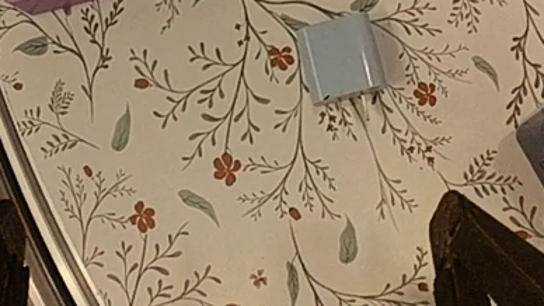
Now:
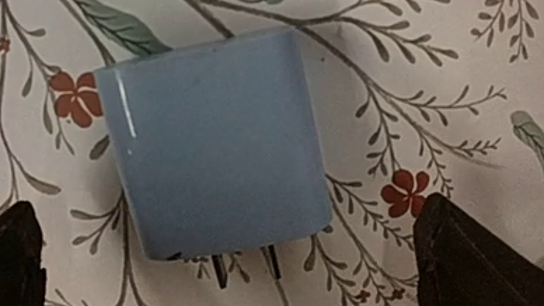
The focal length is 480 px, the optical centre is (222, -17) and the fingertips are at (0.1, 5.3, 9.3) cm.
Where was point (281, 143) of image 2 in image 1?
[364, 49]
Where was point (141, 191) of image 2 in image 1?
[314, 71]
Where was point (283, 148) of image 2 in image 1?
[365, 53]
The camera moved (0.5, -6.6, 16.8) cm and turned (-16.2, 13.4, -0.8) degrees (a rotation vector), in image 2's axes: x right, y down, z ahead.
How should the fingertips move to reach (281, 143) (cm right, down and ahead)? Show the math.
In image 1: (364, 49)
Lens distortion: small
Corrected for the turn = (364, 49) rotated by (16.2, -13.4, 0.8) degrees = (247, -87)
Shift in y = -87 - 143 = -230 px
Pixels from centre = -87 - (-17) = -70 px
Depth = (focal length * move down - pixels from centre * move ahead) / shift = (480 * (-6.6) - (-70) * 16.8) / (-230) = (-3168 - (-1176)) / (-230) = -1992 / (-230) = 8.7 cm
Right of the camera = (x - centre x) * depth / focal length = (281 - 222) * 8.7 / 480 = 1.1 cm
Down from the camera = (y - centre y) * depth / focal length = (143 - (-17)) * 8.7 / 480 = 2.9 cm
Offset = (right, down, depth) - fingertips = (1.1, 2.9, 8.7) - (0.1, 5.3, 9.3) = (1.0, -2.4, -0.6) cm
Between the fingers? no
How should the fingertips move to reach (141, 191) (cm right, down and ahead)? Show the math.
In image 1: (314, 71)
Lens distortion: large, but it mostly cancels out here
Corrected for the turn = (314, 71) rotated by (16.2, -13.4, 0.8) degrees = (199, -66)
Shift in y = -66 - 191 = -257 px
Pixels from centre = -66 - (-17) = -49 px
Depth = (focal length * move down - pixels from centre * move ahead) / shift = (480 * (-6.6) - (-49) * 16.8) / (-257) = (-3168 - (-823.2)) / (-257) = -2344.8 / (-257) = 9.1 cm
Right of the camera ≈ -1.7 cm
Down from the camera ≈ 4.3 cm
Offset = (right, down, depth) - fingertips = (-1.7, 4.3, 9.1) - (0.1, 5.3, 9.3) = (-1.8, -1.0, -0.2) cm
Between the fingers? maybe
